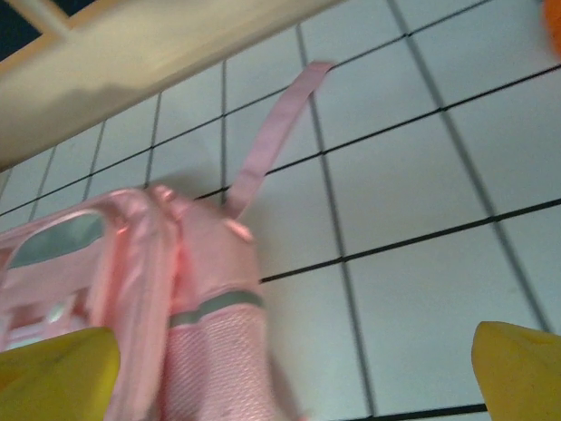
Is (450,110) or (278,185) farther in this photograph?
(278,185)

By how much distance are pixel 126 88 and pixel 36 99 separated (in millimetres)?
133

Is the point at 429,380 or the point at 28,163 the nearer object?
the point at 429,380

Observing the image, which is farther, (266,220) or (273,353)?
(266,220)

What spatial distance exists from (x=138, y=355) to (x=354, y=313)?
0.136m

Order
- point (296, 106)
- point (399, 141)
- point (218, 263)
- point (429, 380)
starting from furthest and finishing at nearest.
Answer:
1. point (296, 106)
2. point (399, 141)
3. point (218, 263)
4. point (429, 380)

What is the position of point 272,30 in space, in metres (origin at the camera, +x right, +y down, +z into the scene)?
(-0.010, -0.220, 0.437)

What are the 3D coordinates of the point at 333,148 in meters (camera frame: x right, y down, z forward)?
(0.045, -0.053, 0.306)

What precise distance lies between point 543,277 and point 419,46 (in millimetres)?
222

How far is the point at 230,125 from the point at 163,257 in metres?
0.177

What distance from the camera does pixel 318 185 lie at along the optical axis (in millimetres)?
294

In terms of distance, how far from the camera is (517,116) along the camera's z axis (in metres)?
0.247

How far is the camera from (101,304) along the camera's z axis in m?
0.231

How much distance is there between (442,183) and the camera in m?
0.249

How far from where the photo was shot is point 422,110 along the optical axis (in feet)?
0.935

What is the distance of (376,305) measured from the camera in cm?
22.9

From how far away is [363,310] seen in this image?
0.758 ft

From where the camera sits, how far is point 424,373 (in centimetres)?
20.0

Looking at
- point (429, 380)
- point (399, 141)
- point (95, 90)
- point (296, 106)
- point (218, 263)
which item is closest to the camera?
point (429, 380)

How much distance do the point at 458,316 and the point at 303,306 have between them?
9.9cm

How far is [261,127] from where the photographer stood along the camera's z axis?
345 mm

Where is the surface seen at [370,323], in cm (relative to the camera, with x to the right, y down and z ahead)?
(5.7, 7.2, 22.5)

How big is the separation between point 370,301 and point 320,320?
1.41 inches
